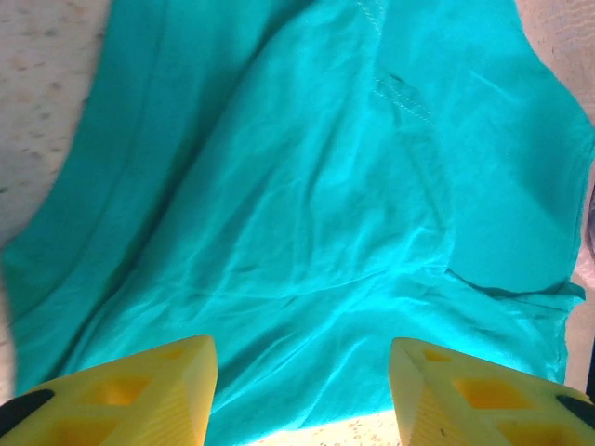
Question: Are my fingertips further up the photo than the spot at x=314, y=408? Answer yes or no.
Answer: Yes.

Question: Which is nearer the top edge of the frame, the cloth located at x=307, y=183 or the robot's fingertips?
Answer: The cloth located at x=307, y=183.

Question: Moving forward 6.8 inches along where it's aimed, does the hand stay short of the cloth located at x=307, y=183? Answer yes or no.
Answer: No.

